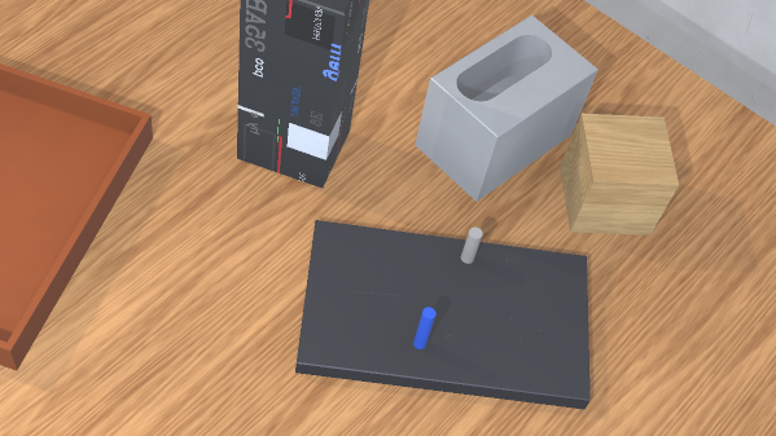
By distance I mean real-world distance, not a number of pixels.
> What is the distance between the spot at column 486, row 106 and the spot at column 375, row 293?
113 millimeters
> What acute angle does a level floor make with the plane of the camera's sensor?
37°
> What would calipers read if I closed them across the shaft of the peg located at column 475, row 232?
7 millimeters
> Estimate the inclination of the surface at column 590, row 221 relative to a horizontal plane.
90°
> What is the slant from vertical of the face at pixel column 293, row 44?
0°
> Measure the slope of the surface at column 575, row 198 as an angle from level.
90°
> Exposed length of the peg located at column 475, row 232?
23 millimeters
